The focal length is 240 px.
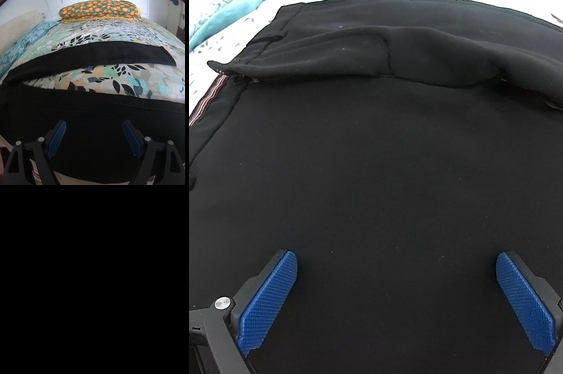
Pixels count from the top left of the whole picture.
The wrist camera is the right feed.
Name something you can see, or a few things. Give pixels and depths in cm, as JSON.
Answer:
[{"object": "waistband", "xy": [202, 114], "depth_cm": 16.6}]

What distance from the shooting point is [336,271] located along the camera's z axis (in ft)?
0.330

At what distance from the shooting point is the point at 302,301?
96 mm

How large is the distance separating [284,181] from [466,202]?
0.093 m

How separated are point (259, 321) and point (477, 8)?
0.338 m

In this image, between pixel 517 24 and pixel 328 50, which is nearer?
pixel 328 50

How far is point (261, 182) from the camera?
0.123 meters

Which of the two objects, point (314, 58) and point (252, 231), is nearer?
point (252, 231)

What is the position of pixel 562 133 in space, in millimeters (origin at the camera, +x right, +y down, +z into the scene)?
(112, -33, 109)

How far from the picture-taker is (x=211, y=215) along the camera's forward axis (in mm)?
119

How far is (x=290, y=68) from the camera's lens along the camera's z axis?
0.140 metres

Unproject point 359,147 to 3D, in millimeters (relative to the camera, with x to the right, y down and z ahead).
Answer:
(-9, -20, 120)

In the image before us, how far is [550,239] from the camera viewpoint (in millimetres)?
91

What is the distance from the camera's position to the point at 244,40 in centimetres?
23.8

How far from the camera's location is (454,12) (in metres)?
0.201

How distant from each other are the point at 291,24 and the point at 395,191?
222mm

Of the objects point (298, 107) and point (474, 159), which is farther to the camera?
point (298, 107)

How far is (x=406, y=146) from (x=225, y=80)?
19.4 centimetres
